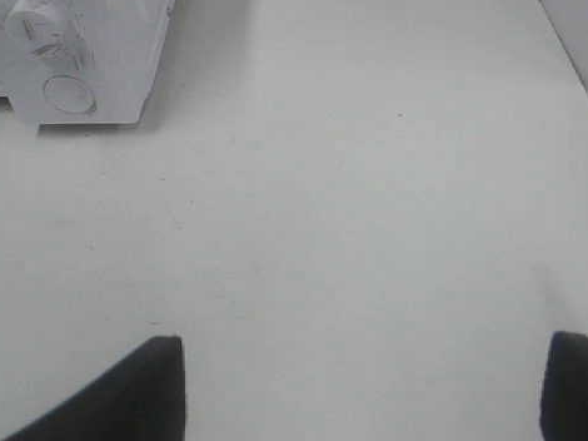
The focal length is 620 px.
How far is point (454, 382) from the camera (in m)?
0.388
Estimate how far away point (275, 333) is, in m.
0.405
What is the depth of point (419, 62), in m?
0.618
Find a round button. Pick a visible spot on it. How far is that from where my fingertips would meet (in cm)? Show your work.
Where the fingertips would meet: pixel (366, 379), depth ≈ 12.0 cm
Round button: pixel (71, 97), depth ≈ 48.6 cm
Forward = object depth − fingertip depth = 48.6 − 12.0 = 36.6 cm
Right of the fingertips ≈ -22.7 cm
Down from the fingertips ≈ -12.3 cm
Total distance = √(forward² + right² + down²) = √(36.6² + (-22.7)² + (-12.3)²) = 44.8 cm
